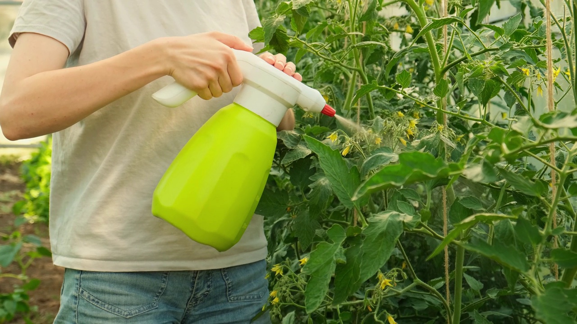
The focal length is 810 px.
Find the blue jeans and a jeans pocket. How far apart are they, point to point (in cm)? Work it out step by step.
Blue jeans: pixel (165, 296), depth ≈ 131.6 cm
Jeans pocket: pixel (123, 290), depth ≈ 127.8 cm
Difference across the image ≈ 6.3 cm
Depth difference = 131.6 − 127.8 = 3.8 cm
Straight-line distance = √(difference across the image² + depth difference²) = √(6.3² + 3.8²) = 7.4 cm
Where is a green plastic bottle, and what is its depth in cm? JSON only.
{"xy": [230, 154], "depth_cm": 119.4}
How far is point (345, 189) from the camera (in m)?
1.037
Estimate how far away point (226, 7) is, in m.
1.421
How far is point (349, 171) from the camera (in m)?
1.048
